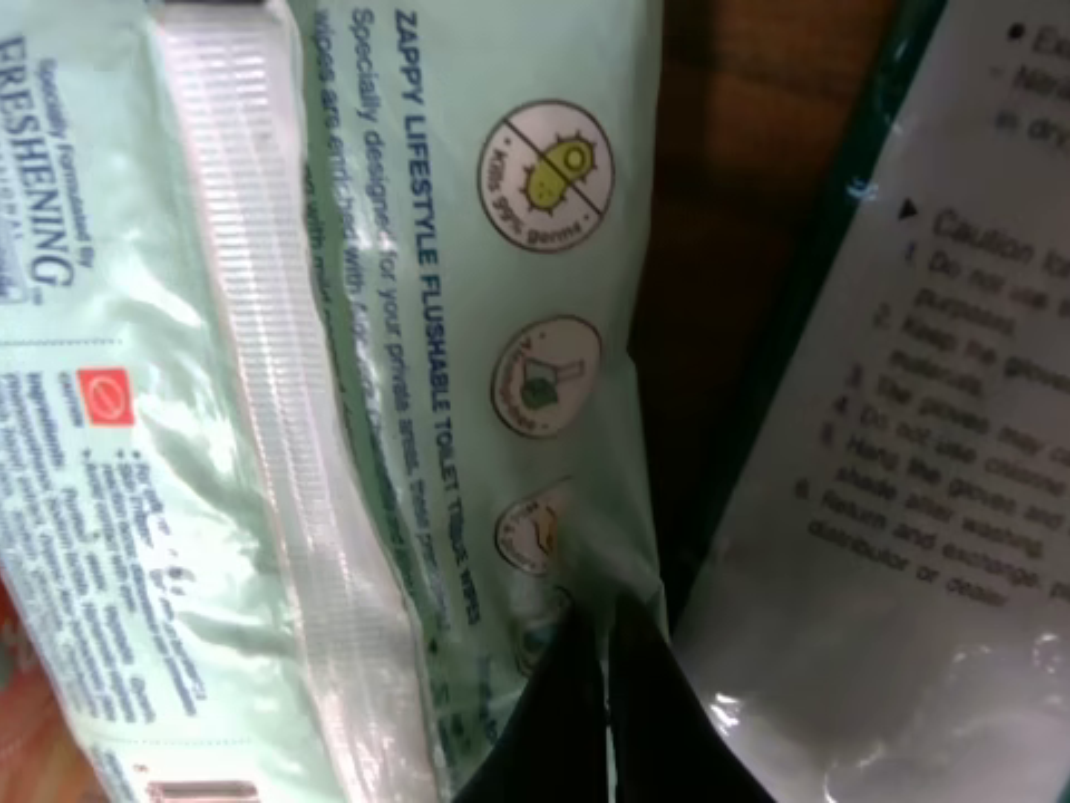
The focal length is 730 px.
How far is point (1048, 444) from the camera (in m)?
0.08
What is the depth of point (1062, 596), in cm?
8.2
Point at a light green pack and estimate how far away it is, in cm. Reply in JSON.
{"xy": [284, 672], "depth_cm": 8.6}
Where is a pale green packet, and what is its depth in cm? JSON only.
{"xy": [482, 101], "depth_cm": 6.8}
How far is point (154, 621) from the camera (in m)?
0.08
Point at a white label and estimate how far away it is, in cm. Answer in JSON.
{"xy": [1030, 424], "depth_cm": 7.8}
